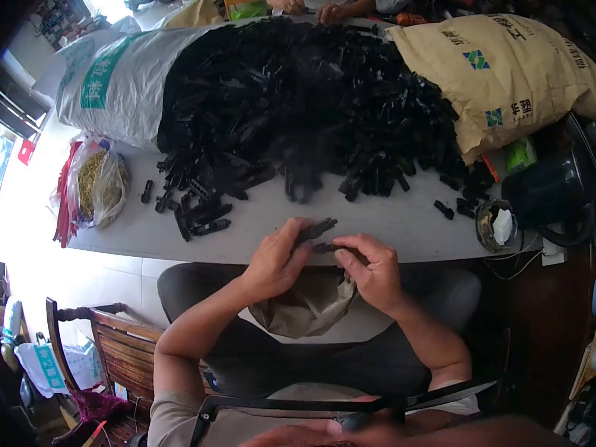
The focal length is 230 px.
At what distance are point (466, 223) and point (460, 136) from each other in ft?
0.605

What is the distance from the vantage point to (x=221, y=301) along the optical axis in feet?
1.067

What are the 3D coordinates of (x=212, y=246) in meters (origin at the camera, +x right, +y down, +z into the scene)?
(-0.158, 0.042, 0.402)

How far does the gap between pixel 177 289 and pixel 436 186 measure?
573mm

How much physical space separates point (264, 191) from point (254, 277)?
0.162 meters

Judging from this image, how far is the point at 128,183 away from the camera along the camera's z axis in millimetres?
423

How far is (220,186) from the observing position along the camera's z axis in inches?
15.90

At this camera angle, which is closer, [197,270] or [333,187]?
[333,187]

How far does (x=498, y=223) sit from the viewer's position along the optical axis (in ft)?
1.140

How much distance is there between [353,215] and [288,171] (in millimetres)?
139

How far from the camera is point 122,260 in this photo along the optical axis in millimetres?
910

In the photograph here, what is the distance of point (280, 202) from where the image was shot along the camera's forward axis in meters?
0.408

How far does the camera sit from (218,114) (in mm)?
380

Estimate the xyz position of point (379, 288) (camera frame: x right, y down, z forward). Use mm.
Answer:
(115, 91, 300)

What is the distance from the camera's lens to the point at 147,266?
940mm

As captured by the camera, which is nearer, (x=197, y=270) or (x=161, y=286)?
(x=161, y=286)

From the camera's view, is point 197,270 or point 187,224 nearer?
point 187,224

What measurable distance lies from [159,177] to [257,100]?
25.6cm

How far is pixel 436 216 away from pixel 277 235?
0.315 metres

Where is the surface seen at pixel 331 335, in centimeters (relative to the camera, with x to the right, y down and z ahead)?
(7.5, 26.2, 48.8)

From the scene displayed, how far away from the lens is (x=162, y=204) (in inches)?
16.02
